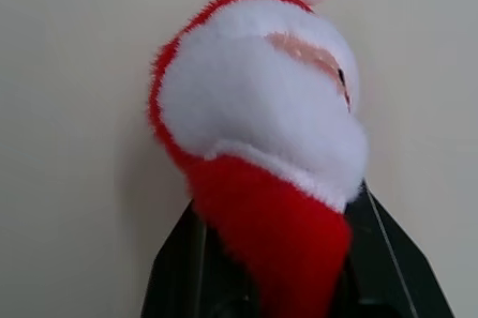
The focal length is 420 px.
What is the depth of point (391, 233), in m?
0.06
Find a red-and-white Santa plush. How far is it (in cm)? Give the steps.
Position in the image: (254, 97)
Opposite edges: (193, 197), (367, 147)
Size in pixels = √((367 - 193)² + (197 - 147)²) = 181 px
Physical size ≈ 2.9 cm
Depth = focal length × physical size / size in pixels = 420 × 2.9 / 181 = 6.7 cm
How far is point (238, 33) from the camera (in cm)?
7.4
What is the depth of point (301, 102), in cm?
6.4
